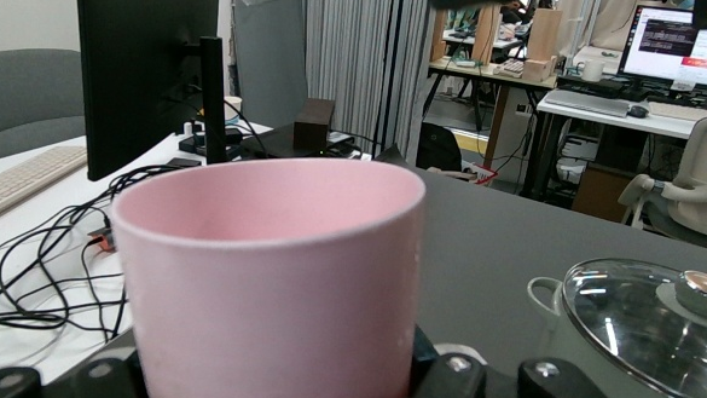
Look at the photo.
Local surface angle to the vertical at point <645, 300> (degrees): 83
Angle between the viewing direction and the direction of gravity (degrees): 63
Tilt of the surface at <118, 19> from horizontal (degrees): 88
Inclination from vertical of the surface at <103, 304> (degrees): 90
